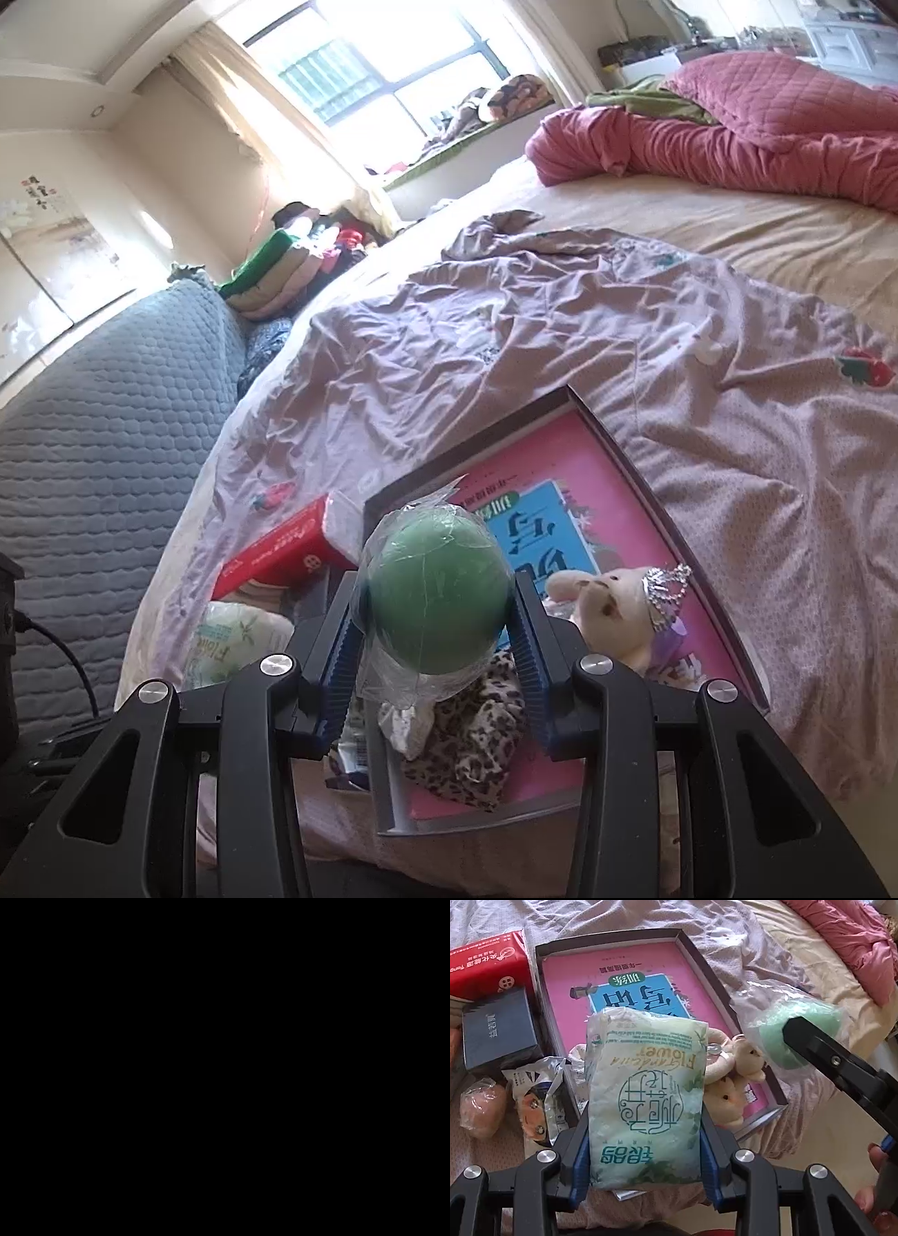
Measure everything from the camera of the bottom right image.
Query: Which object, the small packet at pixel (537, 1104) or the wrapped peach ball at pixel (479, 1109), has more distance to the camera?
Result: The small packet
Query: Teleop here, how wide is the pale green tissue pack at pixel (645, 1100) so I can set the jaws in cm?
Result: Approx. 4.5 cm
